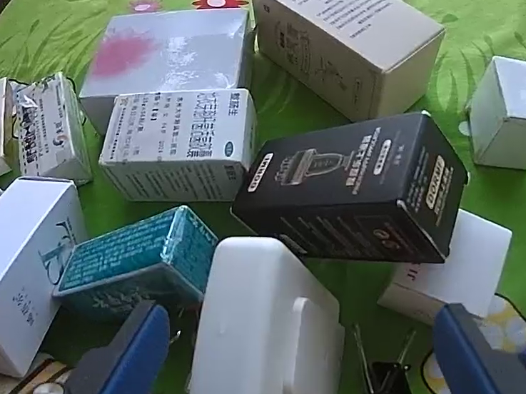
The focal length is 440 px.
With col = int(2 * x / width), which index would the teal box near (130, 261) get, column 0 or column 1?
column 0
If the black binder clip were knocked straight sideways toward the farther of the photo's left and right edges, which edge would it head for, right or left?
left
Is the black binder clip farther from the left or right edge of the photo?
left
